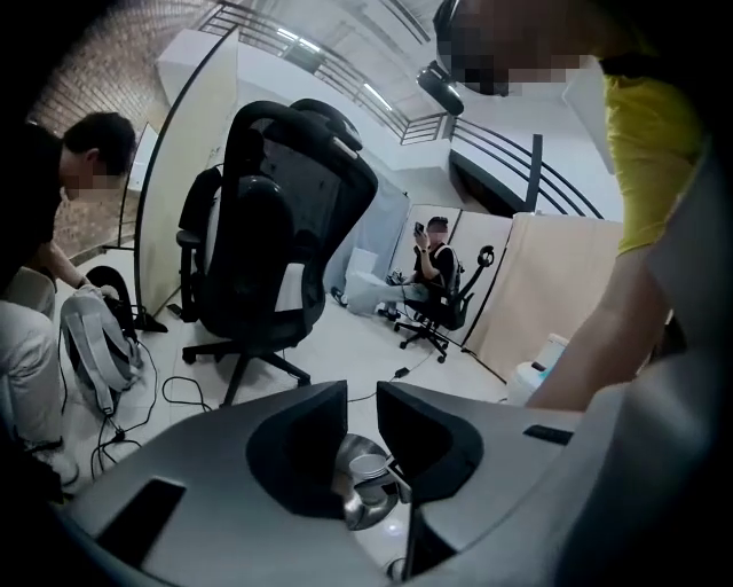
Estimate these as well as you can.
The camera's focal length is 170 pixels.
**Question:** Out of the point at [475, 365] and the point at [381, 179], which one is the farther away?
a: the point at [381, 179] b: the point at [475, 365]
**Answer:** a: the point at [381, 179]

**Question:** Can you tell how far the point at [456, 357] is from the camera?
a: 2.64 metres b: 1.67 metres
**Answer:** b: 1.67 metres

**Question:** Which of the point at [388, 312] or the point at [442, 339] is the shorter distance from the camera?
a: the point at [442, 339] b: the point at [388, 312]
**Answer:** a: the point at [442, 339]

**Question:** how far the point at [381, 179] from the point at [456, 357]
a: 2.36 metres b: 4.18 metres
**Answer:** a: 2.36 metres

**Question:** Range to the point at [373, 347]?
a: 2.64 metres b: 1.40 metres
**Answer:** b: 1.40 metres

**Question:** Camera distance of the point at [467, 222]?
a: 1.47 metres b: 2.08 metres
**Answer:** b: 2.08 metres

